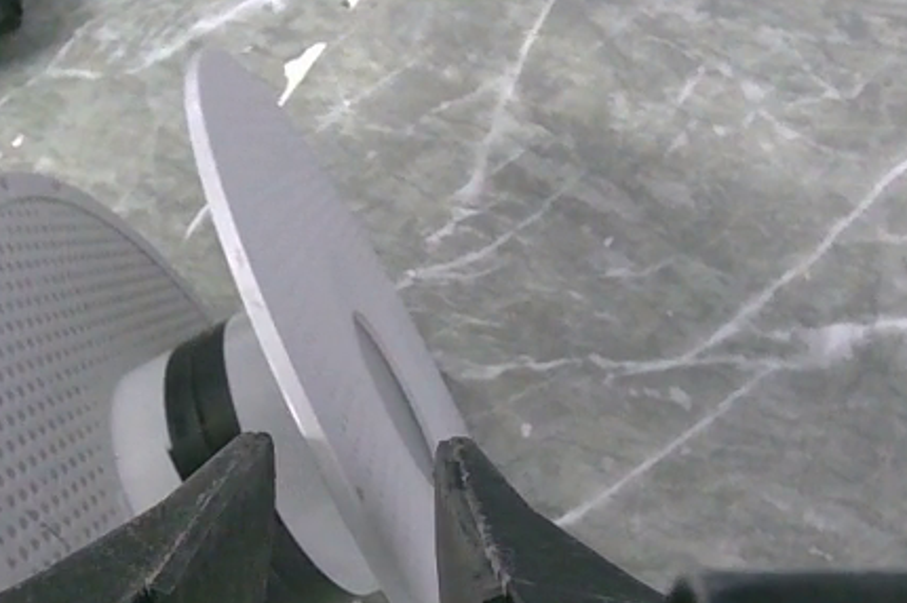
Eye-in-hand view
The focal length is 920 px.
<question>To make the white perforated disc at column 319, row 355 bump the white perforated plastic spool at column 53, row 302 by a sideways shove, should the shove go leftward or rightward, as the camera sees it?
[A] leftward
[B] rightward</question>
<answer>[A]</answer>
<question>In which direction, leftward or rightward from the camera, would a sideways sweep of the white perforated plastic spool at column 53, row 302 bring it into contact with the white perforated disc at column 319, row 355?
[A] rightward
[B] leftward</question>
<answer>[A]</answer>
